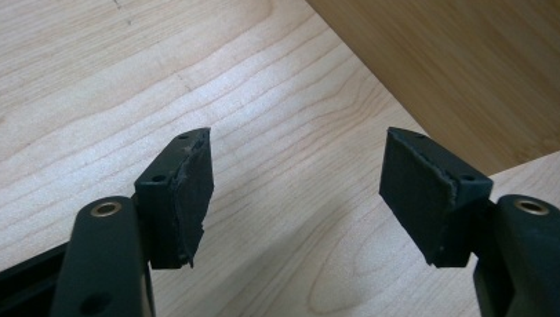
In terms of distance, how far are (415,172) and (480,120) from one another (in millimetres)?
47

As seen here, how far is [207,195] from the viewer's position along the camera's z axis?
3.81 inches

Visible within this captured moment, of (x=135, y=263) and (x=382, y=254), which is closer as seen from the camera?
(x=135, y=263)

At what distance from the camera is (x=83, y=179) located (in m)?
0.11

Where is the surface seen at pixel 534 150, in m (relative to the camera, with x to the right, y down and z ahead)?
(0.085, -0.003, 0.100)

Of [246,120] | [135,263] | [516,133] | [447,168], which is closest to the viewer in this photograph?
[135,263]

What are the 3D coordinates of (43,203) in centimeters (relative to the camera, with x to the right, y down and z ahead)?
(-8.7, 1.7, 10.9)

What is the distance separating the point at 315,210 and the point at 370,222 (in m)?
0.02

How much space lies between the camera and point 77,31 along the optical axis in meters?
0.13

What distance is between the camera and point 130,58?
0.435 feet

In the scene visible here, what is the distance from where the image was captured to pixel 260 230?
114 millimetres

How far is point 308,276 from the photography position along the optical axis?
11.1 cm

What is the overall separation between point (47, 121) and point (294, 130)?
10.1 centimetres

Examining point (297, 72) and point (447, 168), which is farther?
point (297, 72)

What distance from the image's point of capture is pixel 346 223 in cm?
11.9

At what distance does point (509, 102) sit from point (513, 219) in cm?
5.5

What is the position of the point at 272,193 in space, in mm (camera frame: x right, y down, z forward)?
(-3, 14, 119)

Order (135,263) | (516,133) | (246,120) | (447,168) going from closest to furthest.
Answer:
(135,263)
(447,168)
(516,133)
(246,120)

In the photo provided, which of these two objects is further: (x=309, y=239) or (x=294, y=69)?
(x=294, y=69)

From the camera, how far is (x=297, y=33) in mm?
147

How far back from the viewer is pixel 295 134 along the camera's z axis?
0.423ft

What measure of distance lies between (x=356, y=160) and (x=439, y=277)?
0.181 ft

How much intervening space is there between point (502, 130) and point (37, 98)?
0.18 meters
